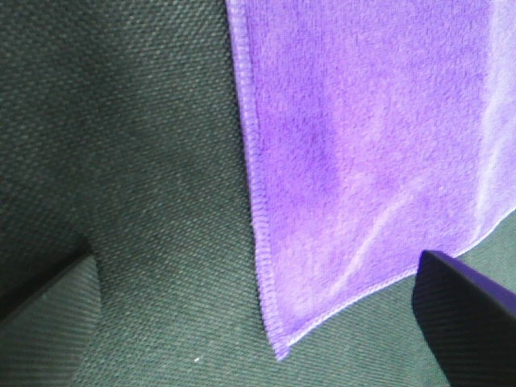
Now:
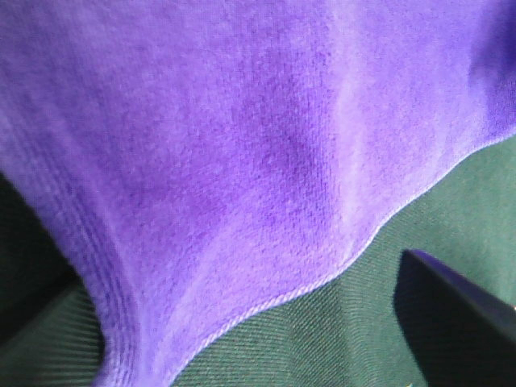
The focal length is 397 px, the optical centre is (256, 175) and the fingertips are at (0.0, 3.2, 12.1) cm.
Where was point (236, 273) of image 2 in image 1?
[397, 240]
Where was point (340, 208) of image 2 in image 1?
[476, 196]
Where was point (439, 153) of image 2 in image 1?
out of view
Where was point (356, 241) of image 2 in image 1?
[483, 227]
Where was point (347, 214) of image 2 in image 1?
[479, 203]
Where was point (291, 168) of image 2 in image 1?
[448, 161]
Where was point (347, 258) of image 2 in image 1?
[474, 239]
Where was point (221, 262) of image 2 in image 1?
[386, 229]
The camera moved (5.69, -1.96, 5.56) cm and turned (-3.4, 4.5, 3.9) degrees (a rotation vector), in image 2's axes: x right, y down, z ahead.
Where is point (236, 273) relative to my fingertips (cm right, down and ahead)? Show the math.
Same point in image 1: (397, 240)
Lens distortion: small
Corrected for the turn = (397, 240) rotated by (3.4, -4.5, -3.9) degrees = (365, 206)
Parallax in x = 365 - 236 = 129 px
Pixels from centre = 365 - 256 = 109 px
Depth = (focal length * move right - pixels from centre * move ahead) / parallax = (397 * 5.69 - 109 * 5.56) / 129 = (2258.93 - 606.04) / 129 = 1652.89 / 129 = 12.8 cm
Right of the camera = (x - centre x) * depth / focal length = (236 - 256) * 12.8 / 397 = -0.6 cm
Down from the camera = (y - centre y) * depth / focal length = (273 - 175) * 12.8 / 397 = 3.2 cm
From the fingertips = (right, down, depth) - fingertips = (-0.6, 3.2, 12.8) - (0.0, 3.2, 12.1) = (-0.6, 0.0, 0.7) cm
Between the fingers? maybe
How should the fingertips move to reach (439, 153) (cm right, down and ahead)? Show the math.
Same point in image 1: out of view, so can't triangulate
Depth by eye ≈ 19.8 cm
Right of the camera = (x - centre x) * depth / focal length = (439 - 256) * 19.8 / 397 = 9.1 cm
Down from the camera = (y - centre y) * depth / focal length = (153 - 175) * 19.8 / 397 = -1.1 cm
From the fingertips = (right, down, depth) - fingertips = (9.1, -1.1, 19.8) - (0.0, 3.2, 12.1) = (9.1, -4.3, 7.7) cm
Between the fingers? no
